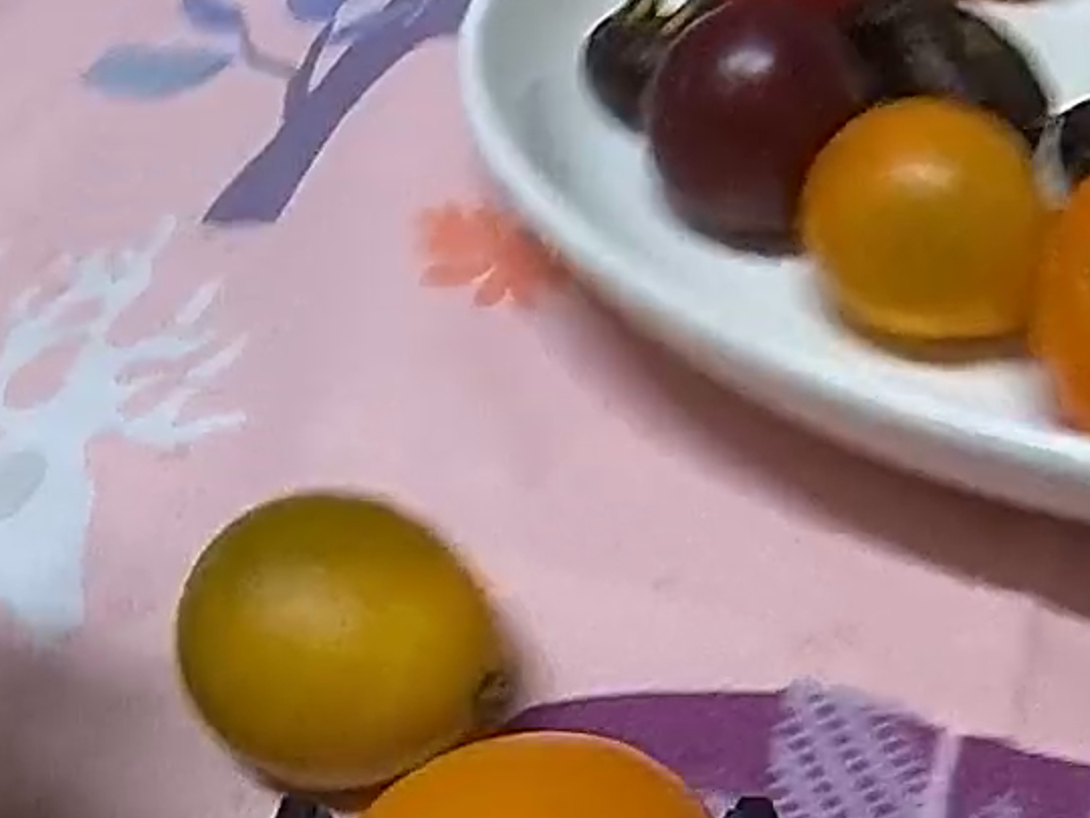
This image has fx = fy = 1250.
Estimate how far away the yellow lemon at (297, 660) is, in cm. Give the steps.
Physical span ~ 3.8 cm
Opposite edges: (199, 718), (466, 563)
Span in the image = sqrt((466 - 199)**2 + (718 - 563)**2) = 309 px
Depth = focal length * physical span / span in the image = 1250 * 3.8 / 309 = 15.4 cm
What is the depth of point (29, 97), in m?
0.31
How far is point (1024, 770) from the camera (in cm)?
14.4
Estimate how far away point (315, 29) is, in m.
0.31
